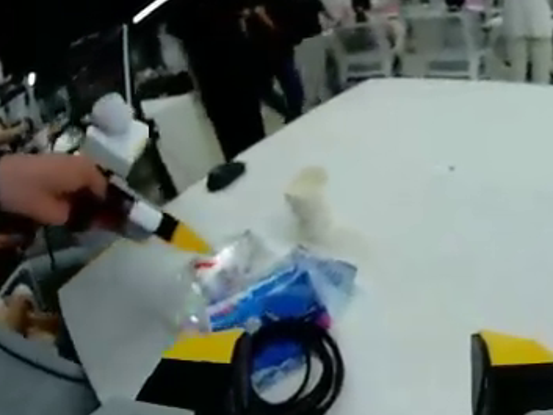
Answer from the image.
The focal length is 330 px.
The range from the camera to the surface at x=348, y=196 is fifty-two centimetres.
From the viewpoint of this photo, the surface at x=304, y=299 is thirty-four centimetres away.
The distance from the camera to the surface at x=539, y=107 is fifty-eight centimetres.
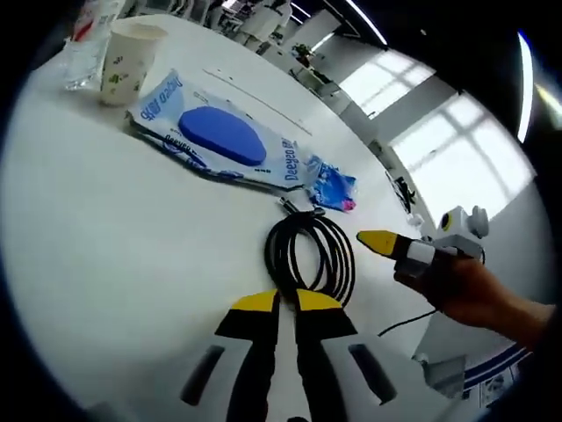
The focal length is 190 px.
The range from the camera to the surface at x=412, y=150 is two hundred six centimetres.
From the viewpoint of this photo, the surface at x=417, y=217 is one hundred nineteen centimetres away.
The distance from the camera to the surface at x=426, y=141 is one hundred eighty-nine centimetres.
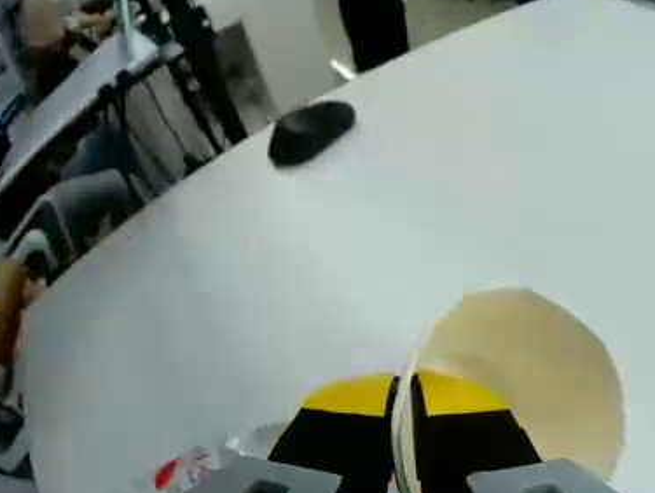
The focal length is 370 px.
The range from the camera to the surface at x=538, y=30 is forty-three centimetres.
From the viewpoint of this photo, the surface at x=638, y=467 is twelve centimetres away.
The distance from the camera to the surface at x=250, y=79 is one hundred seventy-one centimetres.
